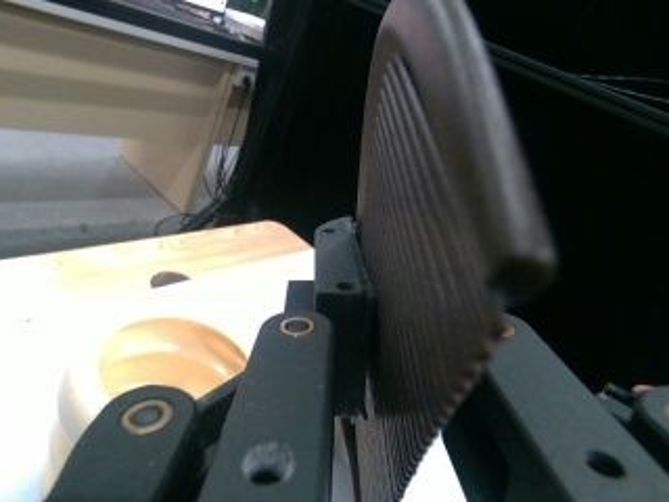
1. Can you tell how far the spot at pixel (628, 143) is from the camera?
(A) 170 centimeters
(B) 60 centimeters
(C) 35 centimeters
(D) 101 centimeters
(D)
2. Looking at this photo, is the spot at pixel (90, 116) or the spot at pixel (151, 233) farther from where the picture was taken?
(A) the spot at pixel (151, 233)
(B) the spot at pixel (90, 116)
(A)
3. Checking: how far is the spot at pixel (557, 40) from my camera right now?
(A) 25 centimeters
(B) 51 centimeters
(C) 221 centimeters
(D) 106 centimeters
(D)
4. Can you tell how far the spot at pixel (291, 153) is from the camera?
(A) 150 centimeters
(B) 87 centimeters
(A)
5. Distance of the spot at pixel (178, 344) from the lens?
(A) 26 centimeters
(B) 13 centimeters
(A)
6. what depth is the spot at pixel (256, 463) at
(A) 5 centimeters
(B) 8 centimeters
(A)
